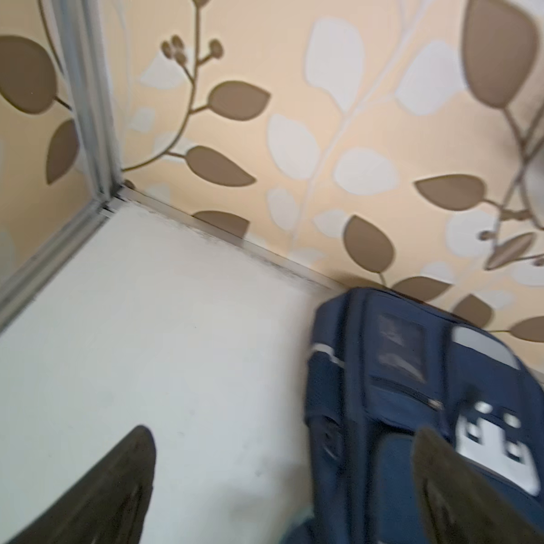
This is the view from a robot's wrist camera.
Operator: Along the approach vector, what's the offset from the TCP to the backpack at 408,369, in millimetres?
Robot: 229 mm.
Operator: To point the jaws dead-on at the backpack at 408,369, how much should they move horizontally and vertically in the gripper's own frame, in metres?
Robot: 0.157 m right and 0.191 m down.
